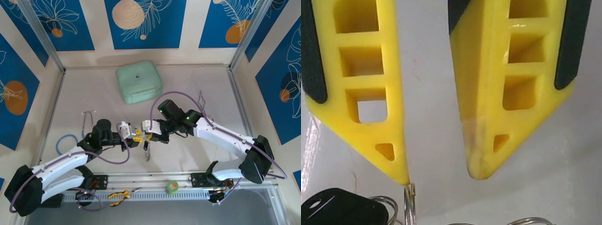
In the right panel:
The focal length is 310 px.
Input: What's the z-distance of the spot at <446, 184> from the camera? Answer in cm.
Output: 26.0
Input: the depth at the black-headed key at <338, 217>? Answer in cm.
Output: 10.7
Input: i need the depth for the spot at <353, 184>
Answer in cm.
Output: 24.8
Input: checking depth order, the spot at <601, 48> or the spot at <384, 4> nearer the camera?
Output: spot at <384, 4>
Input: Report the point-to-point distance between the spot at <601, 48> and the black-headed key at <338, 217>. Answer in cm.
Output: 31.2
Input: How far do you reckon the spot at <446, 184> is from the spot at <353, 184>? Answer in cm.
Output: 7.9
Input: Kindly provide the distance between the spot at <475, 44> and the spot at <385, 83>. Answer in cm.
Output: 3.1
